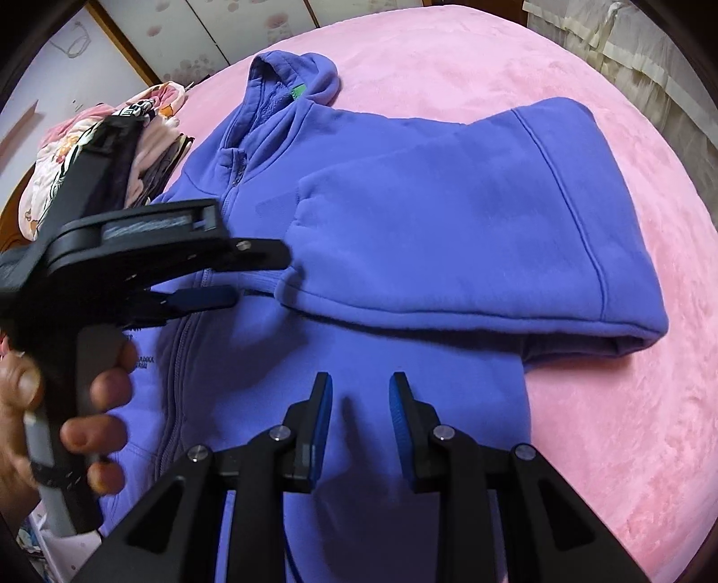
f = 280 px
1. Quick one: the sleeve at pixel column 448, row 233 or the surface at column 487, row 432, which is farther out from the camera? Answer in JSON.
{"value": "sleeve at pixel column 448, row 233"}
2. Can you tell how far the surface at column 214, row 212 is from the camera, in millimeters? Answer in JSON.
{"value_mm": 95}
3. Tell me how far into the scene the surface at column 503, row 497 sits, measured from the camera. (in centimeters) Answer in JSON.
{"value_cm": 6.1}
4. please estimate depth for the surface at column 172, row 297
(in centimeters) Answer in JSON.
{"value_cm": 14.9}
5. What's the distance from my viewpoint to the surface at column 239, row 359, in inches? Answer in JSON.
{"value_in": 6.7}
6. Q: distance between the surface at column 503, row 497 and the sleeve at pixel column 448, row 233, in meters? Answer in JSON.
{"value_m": 0.125}
